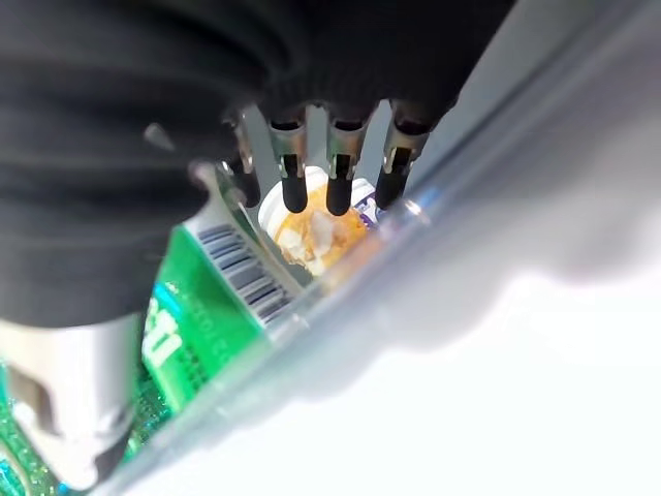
the camera and pixel (343, 315) less than 10 centimeters apart? (yes/no) no
Check: pixel (57, 367) nearer than 3.9 centimeters to camera? (yes/no) no
In three-dimensional space, how far apart are pixel (28, 361) and pixel (427, 63), in centimetres? Roughly is fine. 11 centimeters
how far is pixel (145, 328) from pixel (57, 367) in real life
I need it in centimetres. Roughly is fine. 2 centimeters
How far are pixel (343, 315) and pixel (223, 452) from each other, in centimetres? Roughly is fine. 9 centimeters
